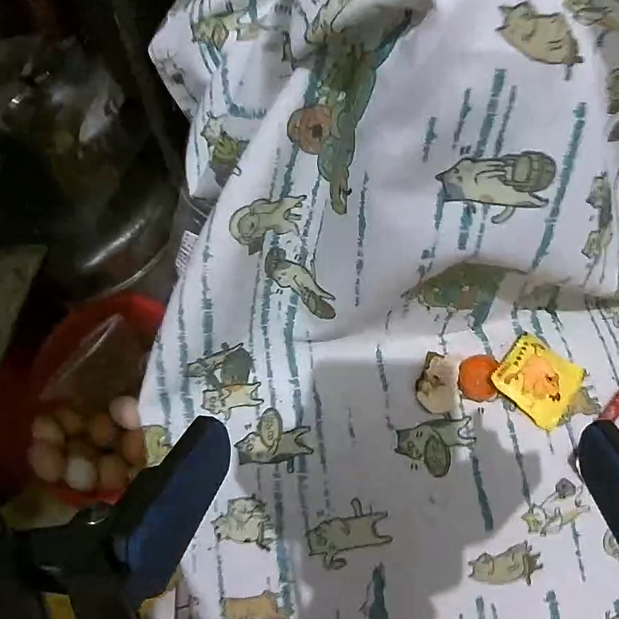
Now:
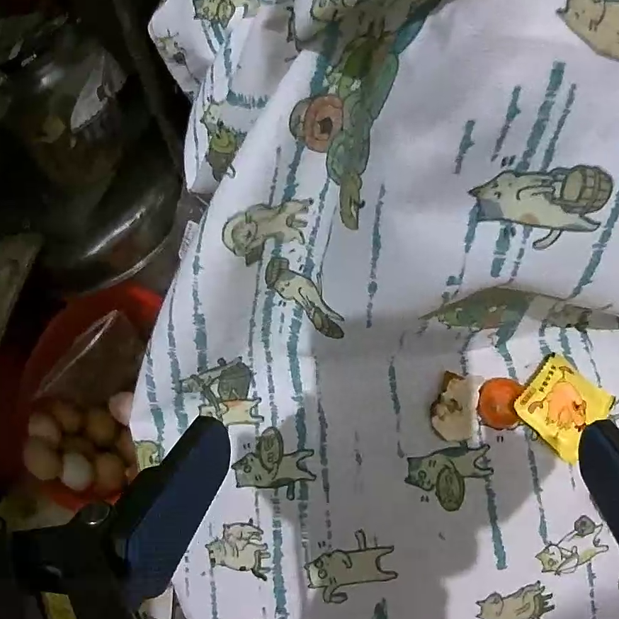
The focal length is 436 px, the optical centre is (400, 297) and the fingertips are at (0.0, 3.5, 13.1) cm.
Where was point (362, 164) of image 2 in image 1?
[349, 159]
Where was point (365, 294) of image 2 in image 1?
[354, 272]
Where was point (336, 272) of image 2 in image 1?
[327, 255]
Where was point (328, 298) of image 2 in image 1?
[321, 280]
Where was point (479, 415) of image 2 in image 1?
[460, 389]
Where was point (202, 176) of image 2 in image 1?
[204, 182]
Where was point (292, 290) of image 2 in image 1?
[288, 279]
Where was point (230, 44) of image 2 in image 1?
[227, 64]
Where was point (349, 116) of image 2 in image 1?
[336, 122]
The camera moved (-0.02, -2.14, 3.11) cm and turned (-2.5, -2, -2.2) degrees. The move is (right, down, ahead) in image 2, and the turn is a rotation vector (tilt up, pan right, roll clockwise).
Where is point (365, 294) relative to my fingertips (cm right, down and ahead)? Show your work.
Match in image 1: (354, 272)
Lens distortion: small
With the camera's turn undone = (354, 272) rotated by (2.5, 2, 2.2) degrees = (371, 252)
Parallax in y = 252 − 294 = -42 px
Pixels from centre = 252 − 297 = -45 px
Depth = (focal length × move down − pixels from centre × move ahead) / parallax = (436 × (-2.14) − (-45) × 3.11) / (-42) = (-933.04 − (-139.95)) / (-42) = -793.09 / (-42) = 18.9 cm
Right of the camera = (x − centre x) × depth / focal length = (365 − 400) × 18.9 / 436 = -1.5 cm
Down from the camera = (y − centre y) × depth / focal length = (294 − 297) × 18.9 / 436 = -0.1 cm
From the fingertips = (right, down, depth) − fingertips = (-1.5, -0.1, 18.9) − (0.0, 3.5, 13.1) = (-1.5, -3.6, 5.8) cm
If I closed now, would that point be between the fingertips? no
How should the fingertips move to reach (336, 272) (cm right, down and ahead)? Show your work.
Match in image 1: (327, 255)
Lens distortion: small
With the camera's turn undone = (327, 255) rotated by (2.5, 2, 2.2) degrees = (344, 233)
Parallax in y = 233 − 272 = -39 px
Pixels from centre = 233 − 297 = -64 px
Depth = (focal length × move down − pixels from centre × move ahead) / parallax = (436 × (-2.14) − (-64) × 3.11) / (-39) = (-933.04 − (-199.04)) / (-39) = -734 / (-39) = 18.8 cm
Right of the camera = (x − centre x) × depth / focal length = (336 − 400) × 18.8 / 436 = -2.8 cm
Down from the camera = (y − centre y) × depth / focal length = (272 − 297) × 18.8 / 436 = -1.1 cm
From the fingertips = (right, down, depth) − fingertips = (-2.8, -1.1, 18.8) − (0.0, 3.5, 13.1) = (-2.8, -4.6, 5.7) cm
If I closed now, would that point be between the fingertips? no
